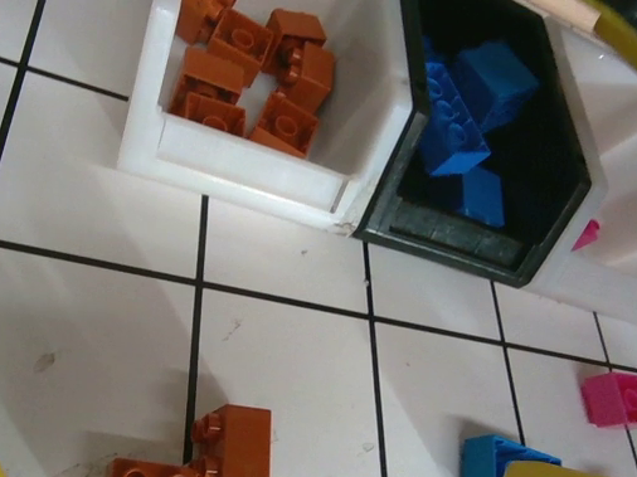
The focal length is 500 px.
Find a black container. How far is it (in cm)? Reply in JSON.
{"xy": [538, 156], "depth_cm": 29.5}
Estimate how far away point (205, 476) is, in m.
0.182
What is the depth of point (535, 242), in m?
0.282
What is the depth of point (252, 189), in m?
0.233
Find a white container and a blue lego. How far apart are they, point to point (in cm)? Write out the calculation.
White container: pixel (321, 191), depth ≈ 24.1 cm
Blue lego: pixel (495, 84), depth ≈ 30.4 cm
Difference in the image plane ≈ 14.2 cm
Depth difference = 30.4 - 24.1 = 6.3 cm
Total distance = sqrt(difference in the image plane^2 + depth difference^2) = sqrt(14.2^2 + 6.3^2) = 15.5 cm
